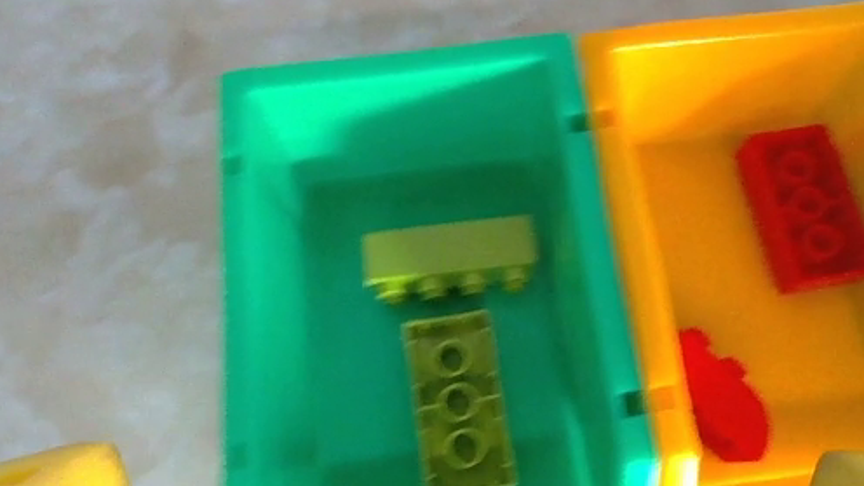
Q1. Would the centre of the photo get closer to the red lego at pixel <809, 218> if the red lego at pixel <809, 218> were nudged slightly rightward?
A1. no

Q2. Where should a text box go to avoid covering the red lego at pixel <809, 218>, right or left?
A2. left

